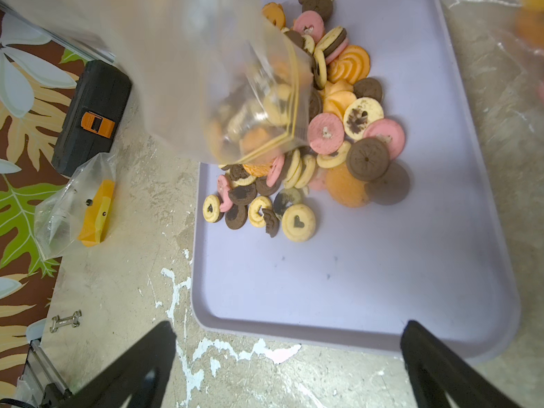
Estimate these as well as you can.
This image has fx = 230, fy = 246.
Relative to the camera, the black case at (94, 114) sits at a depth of 0.514 meters.
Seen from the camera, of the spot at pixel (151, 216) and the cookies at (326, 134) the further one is the spot at pixel (151, 216).
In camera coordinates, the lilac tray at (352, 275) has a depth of 0.173 meters.
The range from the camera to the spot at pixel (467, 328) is 0.128 meters.
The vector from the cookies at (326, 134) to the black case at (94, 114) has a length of 0.542 meters.
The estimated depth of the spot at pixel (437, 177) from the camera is 0.150 meters.
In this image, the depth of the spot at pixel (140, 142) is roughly 0.464 meters.
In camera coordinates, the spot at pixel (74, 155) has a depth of 0.515 meters.
